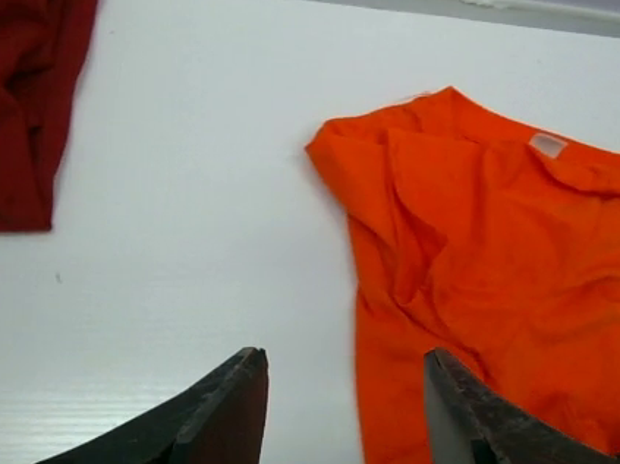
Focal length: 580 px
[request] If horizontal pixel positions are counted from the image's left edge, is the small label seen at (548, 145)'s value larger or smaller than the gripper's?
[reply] Larger
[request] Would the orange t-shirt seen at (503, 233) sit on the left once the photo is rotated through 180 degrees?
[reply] Yes
